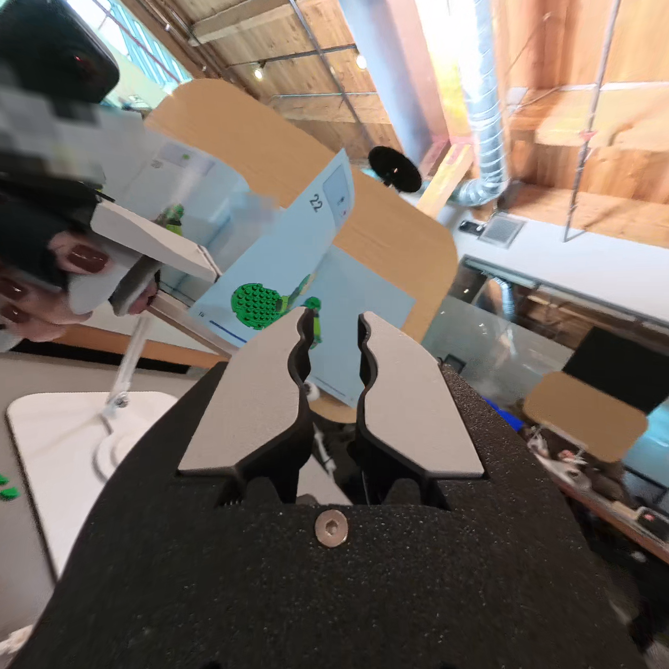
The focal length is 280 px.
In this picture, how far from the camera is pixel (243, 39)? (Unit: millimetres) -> Looks like 4053 millimetres.
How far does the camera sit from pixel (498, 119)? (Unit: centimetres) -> Close to 205 centimetres.
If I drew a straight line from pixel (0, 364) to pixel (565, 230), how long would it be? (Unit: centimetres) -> They're about 400 centimetres apart.
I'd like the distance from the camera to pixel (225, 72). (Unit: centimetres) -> Roughly 480 centimetres from the viewpoint.
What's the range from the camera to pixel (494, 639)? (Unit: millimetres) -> It's roughly 38 millimetres from the lens.
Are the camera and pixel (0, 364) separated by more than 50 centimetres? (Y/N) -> N.
